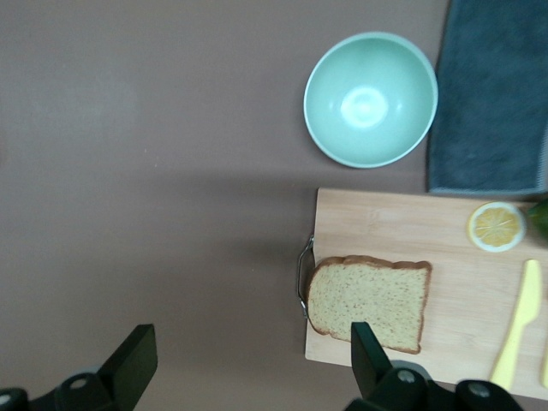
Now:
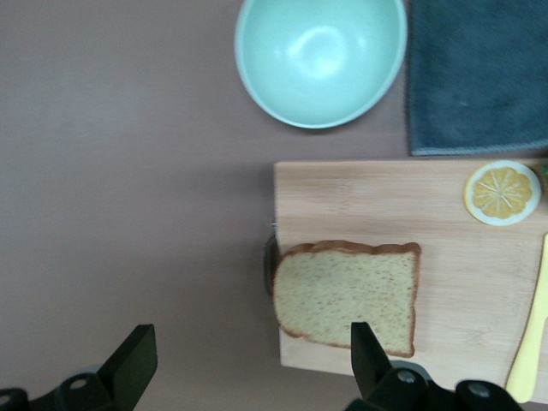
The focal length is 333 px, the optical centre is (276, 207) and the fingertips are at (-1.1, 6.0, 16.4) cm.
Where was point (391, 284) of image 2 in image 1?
[407, 293]
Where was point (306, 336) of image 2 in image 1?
[332, 333]
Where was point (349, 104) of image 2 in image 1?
[385, 152]
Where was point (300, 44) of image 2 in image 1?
[348, 99]
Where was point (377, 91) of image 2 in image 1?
[411, 145]
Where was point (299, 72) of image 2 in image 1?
[345, 120]
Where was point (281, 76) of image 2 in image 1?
[330, 122]
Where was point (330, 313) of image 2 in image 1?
[355, 315]
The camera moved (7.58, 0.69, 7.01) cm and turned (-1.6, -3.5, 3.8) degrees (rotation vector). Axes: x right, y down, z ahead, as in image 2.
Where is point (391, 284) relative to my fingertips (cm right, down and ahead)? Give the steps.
In image 1: (407, 293)
Lens distortion: small
With the camera's turn undone = (407, 293) rotated by (1.6, 3.5, -3.8) degrees = (435, 276)
Parallax in x = 435 - 391 = 44 px
Pixels from centre = 435 - 276 = 159 px
Depth = (focal length * move right - pixels from centre * move ahead) / parallax = (333 * 7.58 - 159 * 7.01) / 44 = (2524.14 - 1114.59) / 44 = 1409.55 / 44 = 32.0 cm
Right of the camera ~ 11.2 cm
Down from the camera ~ 7.5 cm
From the fingertips = (right, down, depth) - fingertips = (11.2, 7.5, 32.0) - (-1.1, 6.0, 16.4) = (12.3, 1.5, 15.6) cm
Between the fingers? no
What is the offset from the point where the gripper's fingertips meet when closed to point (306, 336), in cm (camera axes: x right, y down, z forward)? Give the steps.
In image 1: (332, 333)
Lens distortion: small
With the camera's turn undone = (332, 333) rotated by (1.6, 3.5, -3.8) degrees = (360, 319)
Parallax in x = 360 - 306 = 54 px
Pixels from centre = 360 - 276 = 84 px
Depth = (focal length * move right - pixels from centre * move ahead) / parallax = (333 * 7.58 - 84 * 7.01) / 54 = (2524.14 - 588.84) / 54 = 1935.3 / 54 = 35.8 cm
Right of the camera = (x - centre x) * depth / focal length = (306 - 276) * 35.8 / 333 = 3.2 cm
Down from the camera = (y - centre y) * depth / focal length = (336 - 207) * 35.8 / 333 = 13.9 cm
From the fingertips = (right, down, depth) - fingertips = (3.2, 13.9, 35.8) - (-1.1, 6.0, 16.4) = (4.3, 7.9, 19.4) cm
Between the fingers? no
